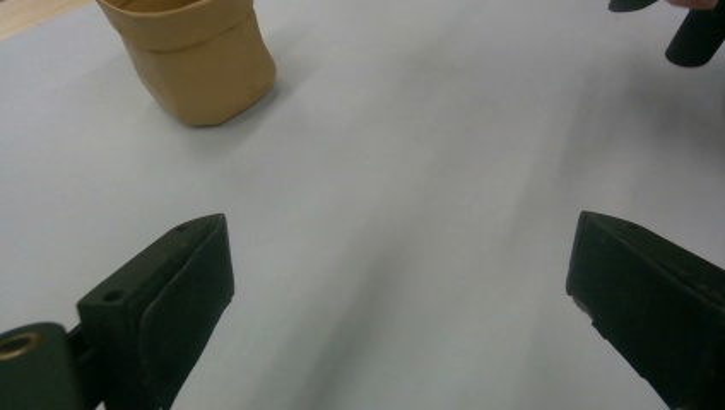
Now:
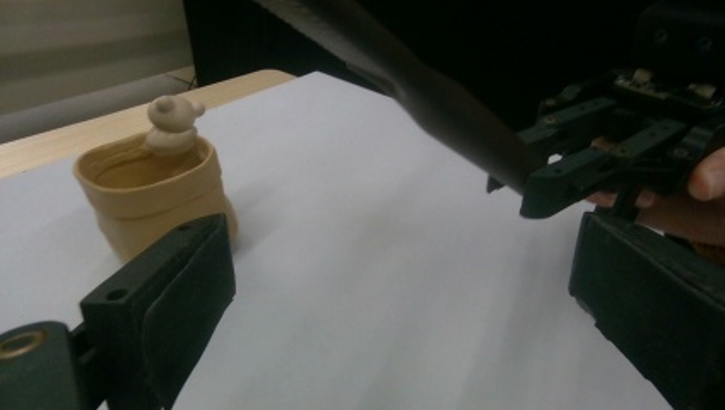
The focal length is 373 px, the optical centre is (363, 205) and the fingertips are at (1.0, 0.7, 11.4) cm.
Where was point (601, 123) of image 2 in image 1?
out of view
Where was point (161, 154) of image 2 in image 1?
out of view
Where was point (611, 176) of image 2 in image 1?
out of view
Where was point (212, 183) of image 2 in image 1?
[246, 11]
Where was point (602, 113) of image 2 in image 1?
out of view
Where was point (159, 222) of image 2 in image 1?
[198, 57]
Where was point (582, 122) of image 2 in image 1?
out of view
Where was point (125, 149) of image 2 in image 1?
out of view
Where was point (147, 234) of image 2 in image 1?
[188, 71]
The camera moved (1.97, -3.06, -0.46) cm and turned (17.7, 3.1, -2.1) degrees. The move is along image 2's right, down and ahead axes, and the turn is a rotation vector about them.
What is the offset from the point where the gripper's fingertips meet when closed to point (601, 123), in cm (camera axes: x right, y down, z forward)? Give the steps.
Match in image 1: out of view, so can't triangulate
Depth ≈ 20.1 cm
Right of the camera ≈ 13.0 cm
Down from the camera ≈ -4.5 cm
Offset = (right, down, depth) − fingertips = (13.0, -4.5, 20.1) − (1.0, 0.7, 11.4) = (12.0, -5.2, 8.7) cm
Between the fingers? no
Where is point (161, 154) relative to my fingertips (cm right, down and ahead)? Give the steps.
Match in image 1: out of view, so can't triangulate
Depth ≈ 24.3 cm
Right of the camera = (x − centre x) × depth / focal length = (161 − 363) × 24.3 / 373 = -13.2 cm
Down from the camera = (y − centre y) × depth / focal length = (154 − 205) × 24.3 / 373 = -3.3 cm
Offset = (right, down, depth) − fingertips = (-13.2, -3.3, 24.3) − (1.0, 0.7, 11.4) = (-14.2, -4.0, 12.9) cm
Between the fingers? no
